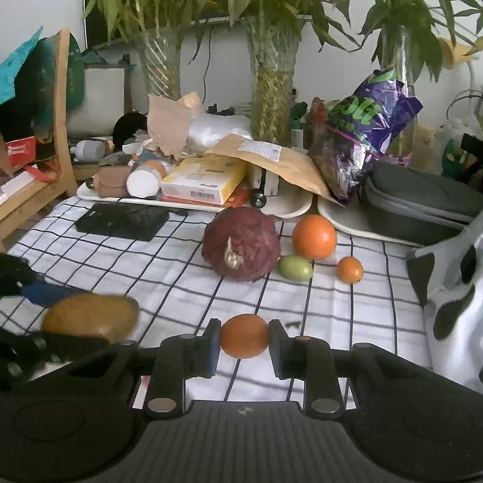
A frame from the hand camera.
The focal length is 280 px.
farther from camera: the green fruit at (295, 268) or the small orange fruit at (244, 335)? green fruit
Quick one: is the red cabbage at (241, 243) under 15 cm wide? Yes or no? Yes.
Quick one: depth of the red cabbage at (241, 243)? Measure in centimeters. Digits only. 25.2
